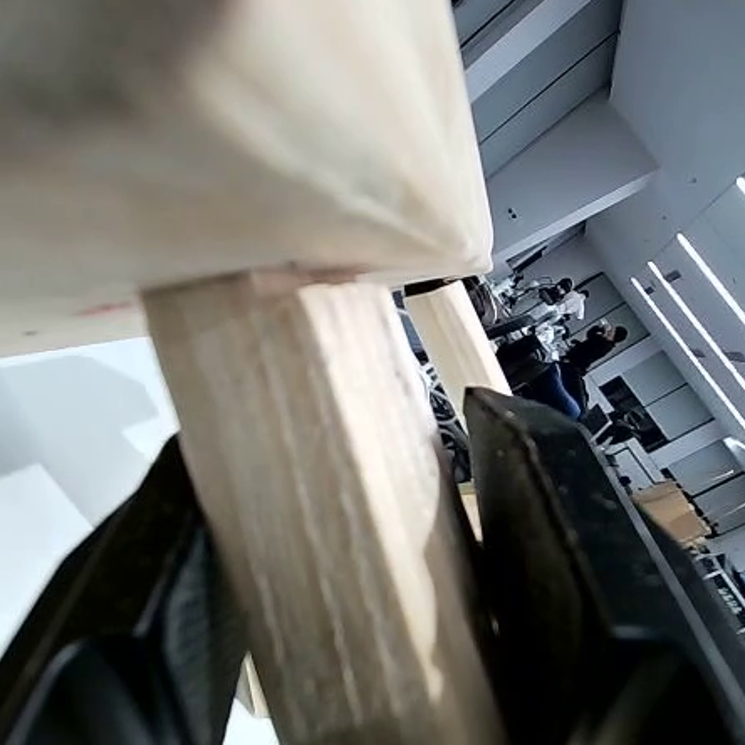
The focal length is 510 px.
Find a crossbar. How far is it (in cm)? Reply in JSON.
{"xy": [326, 510], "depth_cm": 5.8}
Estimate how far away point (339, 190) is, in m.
0.062
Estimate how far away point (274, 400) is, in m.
0.059
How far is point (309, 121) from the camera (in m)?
0.055
